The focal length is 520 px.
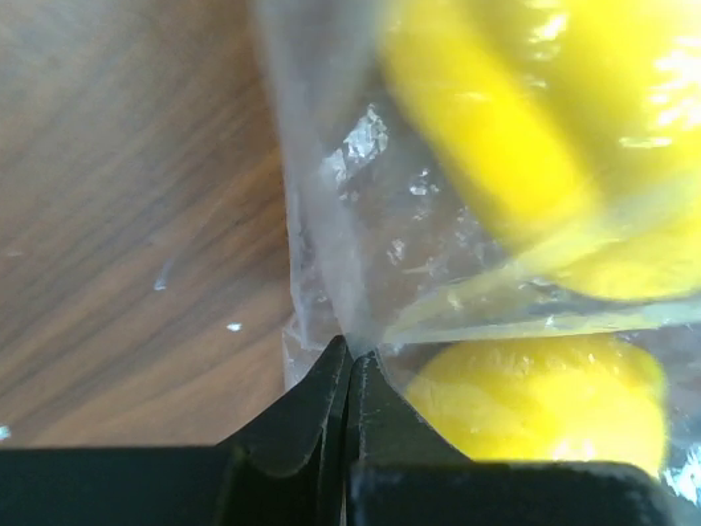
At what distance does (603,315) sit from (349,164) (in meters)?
0.10

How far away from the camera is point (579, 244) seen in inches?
5.87

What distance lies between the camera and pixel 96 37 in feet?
0.37

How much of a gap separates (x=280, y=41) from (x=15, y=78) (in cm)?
5.7

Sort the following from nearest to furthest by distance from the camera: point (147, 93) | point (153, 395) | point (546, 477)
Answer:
point (546, 477)
point (147, 93)
point (153, 395)

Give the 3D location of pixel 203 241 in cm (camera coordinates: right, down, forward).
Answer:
(-4.0, -0.6, 14.5)

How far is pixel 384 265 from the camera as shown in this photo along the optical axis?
0.516ft

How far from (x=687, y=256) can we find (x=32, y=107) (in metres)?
0.18

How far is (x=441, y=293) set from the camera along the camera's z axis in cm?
16.0

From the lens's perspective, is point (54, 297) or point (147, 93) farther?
point (54, 297)

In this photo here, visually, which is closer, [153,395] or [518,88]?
[518,88]

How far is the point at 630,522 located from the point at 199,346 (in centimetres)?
15.2

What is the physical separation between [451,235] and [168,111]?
3.24 inches

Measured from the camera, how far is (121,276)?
0.15 metres

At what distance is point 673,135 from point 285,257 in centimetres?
11.1

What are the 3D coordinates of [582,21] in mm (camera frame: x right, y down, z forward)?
(54, -57, 117)

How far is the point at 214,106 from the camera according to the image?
0.12 meters

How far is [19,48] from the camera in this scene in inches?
4.40

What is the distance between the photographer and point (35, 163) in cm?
12.6

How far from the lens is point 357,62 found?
0.12m

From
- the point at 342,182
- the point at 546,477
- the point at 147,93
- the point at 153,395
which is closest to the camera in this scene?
the point at 546,477

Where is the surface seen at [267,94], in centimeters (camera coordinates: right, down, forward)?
(-2.0, -4.0, 12.4)

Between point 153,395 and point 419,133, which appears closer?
point 419,133
